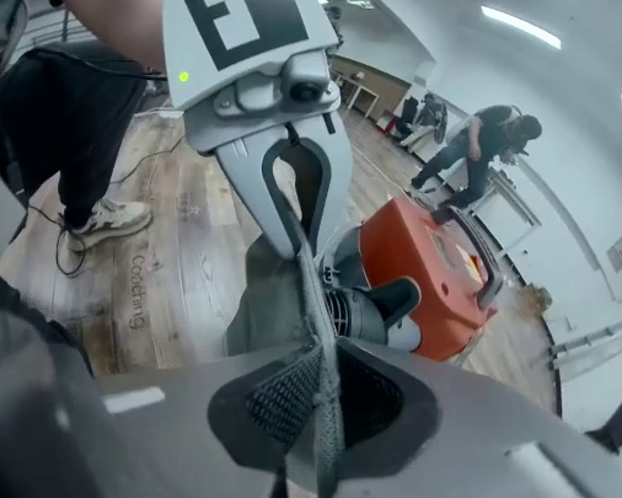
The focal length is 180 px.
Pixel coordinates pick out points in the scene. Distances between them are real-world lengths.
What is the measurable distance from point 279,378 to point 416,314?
0.528 ft

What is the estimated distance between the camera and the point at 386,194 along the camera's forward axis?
1277 mm

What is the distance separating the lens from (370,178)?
1341mm

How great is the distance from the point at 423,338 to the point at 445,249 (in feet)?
0.406

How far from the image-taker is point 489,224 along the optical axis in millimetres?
2402

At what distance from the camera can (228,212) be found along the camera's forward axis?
62.6cm

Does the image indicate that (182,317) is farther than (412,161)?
No

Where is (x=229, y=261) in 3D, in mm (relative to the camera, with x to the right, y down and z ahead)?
(-237, 35, 523)

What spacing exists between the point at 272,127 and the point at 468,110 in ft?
14.119

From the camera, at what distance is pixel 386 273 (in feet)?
0.657

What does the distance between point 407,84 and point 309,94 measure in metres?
4.765

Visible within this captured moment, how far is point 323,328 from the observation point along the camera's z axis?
112mm

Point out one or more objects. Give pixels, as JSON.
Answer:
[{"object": "person", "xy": [473, 145]}, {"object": "bag", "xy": [259, 296]}]

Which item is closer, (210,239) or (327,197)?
(327,197)

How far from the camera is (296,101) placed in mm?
101

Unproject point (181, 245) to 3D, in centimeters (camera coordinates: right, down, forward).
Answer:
(-37.4, -1.1, 48.8)

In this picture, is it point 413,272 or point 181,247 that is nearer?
point 413,272

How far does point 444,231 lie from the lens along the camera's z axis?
0.815 ft
